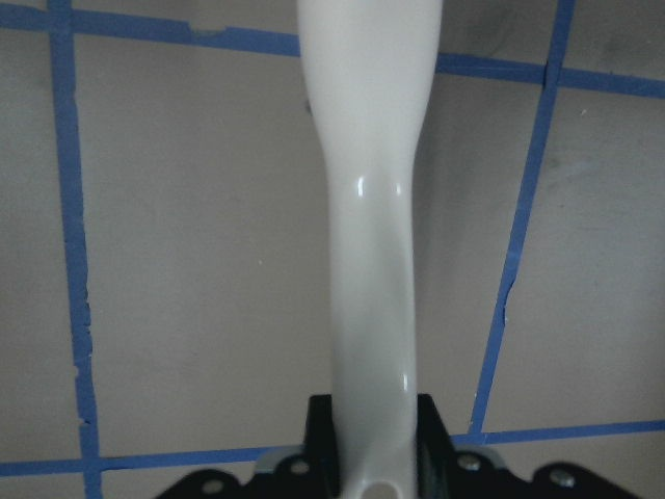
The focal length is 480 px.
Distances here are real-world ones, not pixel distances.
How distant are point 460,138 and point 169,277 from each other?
17.4 cm

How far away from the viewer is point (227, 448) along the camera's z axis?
11.68 inches

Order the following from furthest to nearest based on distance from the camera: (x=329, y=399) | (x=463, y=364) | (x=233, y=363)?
(x=463, y=364) > (x=233, y=363) > (x=329, y=399)

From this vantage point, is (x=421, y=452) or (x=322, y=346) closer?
(x=421, y=452)

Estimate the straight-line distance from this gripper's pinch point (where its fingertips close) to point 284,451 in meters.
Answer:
0.048

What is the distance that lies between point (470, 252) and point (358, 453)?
18.3 centimetres

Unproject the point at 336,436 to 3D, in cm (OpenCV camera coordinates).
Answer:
(-0.1, 5.4, 13.6)

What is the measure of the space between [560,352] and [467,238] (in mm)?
116

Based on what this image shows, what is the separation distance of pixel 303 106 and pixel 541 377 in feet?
0.794

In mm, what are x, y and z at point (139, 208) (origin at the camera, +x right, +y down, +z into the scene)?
(-99, -19, 240)

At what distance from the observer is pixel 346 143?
0.402 ft

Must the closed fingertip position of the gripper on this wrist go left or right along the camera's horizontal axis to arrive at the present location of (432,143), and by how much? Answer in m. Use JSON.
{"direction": "right", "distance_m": 0.040}

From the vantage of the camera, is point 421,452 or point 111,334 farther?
point 111,334

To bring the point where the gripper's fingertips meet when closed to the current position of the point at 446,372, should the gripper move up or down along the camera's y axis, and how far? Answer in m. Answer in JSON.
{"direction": "down", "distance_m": 0.022}

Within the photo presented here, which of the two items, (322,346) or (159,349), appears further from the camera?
(322,346)

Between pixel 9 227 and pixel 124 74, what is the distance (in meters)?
0.092

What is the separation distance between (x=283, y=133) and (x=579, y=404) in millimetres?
284

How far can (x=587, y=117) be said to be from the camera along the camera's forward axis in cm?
27.4

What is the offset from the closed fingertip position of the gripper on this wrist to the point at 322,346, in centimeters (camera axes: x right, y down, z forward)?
(-2.0, 0.0, 12.8)

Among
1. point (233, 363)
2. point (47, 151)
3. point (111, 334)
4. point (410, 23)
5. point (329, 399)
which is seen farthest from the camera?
point (233, 363)

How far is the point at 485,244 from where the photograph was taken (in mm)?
288

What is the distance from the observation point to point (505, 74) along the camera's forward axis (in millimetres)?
256

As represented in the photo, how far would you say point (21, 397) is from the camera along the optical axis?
25.9 cm

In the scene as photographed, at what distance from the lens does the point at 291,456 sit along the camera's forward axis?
0.378 feet

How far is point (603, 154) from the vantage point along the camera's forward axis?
284mm

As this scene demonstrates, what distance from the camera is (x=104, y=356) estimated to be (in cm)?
26.1

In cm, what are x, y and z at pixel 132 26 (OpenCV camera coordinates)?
(-9.2, -9.8, 21.3)
